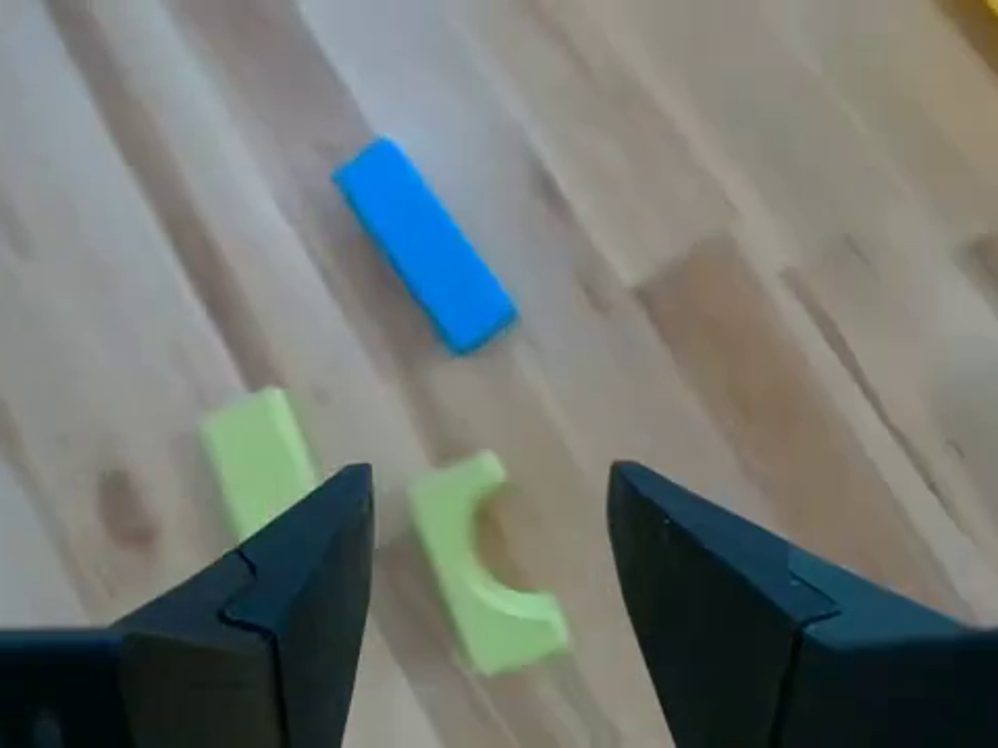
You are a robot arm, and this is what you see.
Input: How far does the hand need to go straight ahead to be even with the green arch-shaped block at [458, 570]? Measure in metres. Round it.
Output: 0.07
Input: pointing line of jaws within 0.029 m of the green arch-shaped block at [458, 570]
(Y/N)
Output: N
Input: How far must you still advance to be level with the green bar at [252, 462]? Measure in metres. Round it.
Output: 0.11
Input: From the wrist cam's point of view, where is the blue bar at [423, 246] relative to the gripper's aim, horizontally and vertically? Measure in metres. Round it.
Output: left: 0.01 / up: 0.02
Input: how far away is the blue bar at [423, 246] from the camera in this shot
Measure in metres. Round it.
Output: 0.22
Input: sideways offset the green bar at [252, 462] vs gripper
Measure in metres. Round it.
Output: left: 0.07
